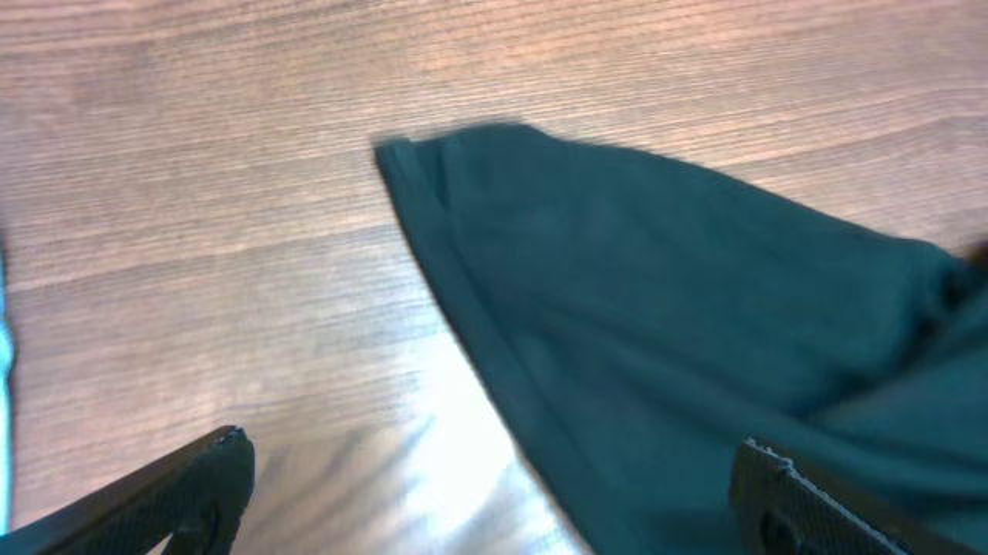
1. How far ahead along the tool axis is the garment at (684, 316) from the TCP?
About 0.138 metres.
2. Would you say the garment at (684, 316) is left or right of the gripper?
right
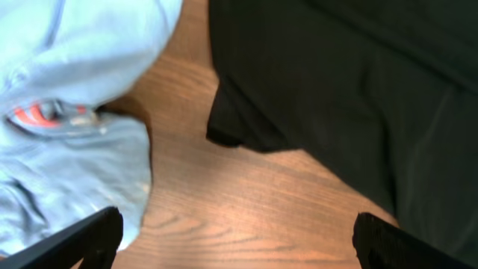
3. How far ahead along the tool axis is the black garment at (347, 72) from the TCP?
About 0.169 metres.
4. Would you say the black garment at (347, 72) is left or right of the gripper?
right
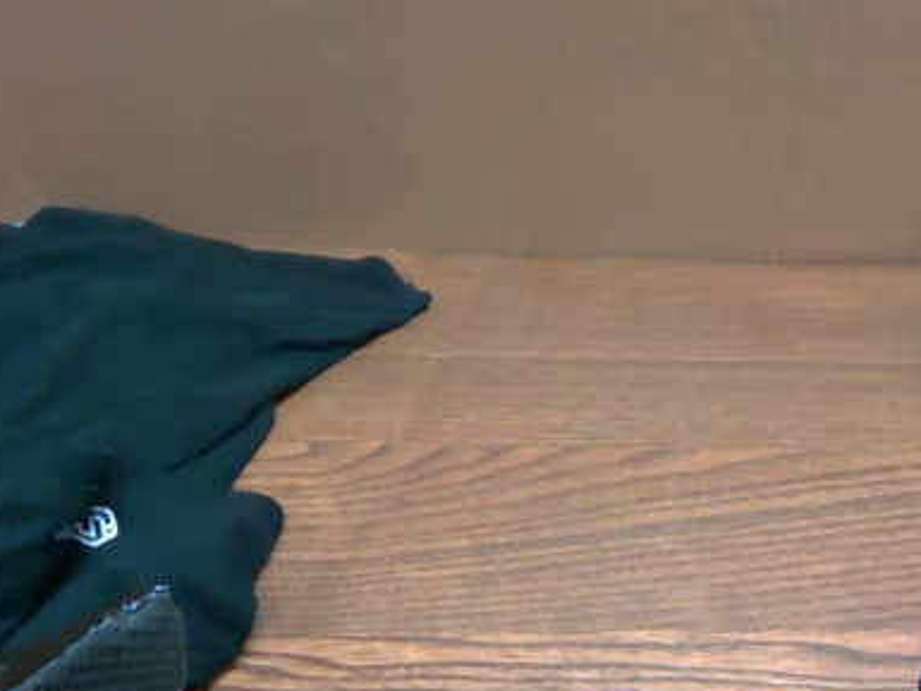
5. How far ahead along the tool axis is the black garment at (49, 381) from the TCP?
About 0.275 metres.
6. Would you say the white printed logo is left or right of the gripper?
left
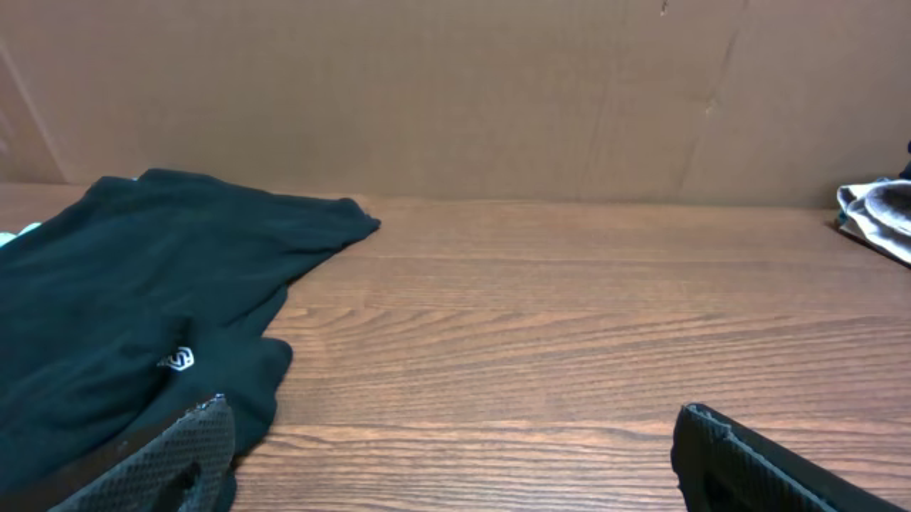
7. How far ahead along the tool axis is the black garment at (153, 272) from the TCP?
About 0.275 metres.
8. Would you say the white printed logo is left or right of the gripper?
left
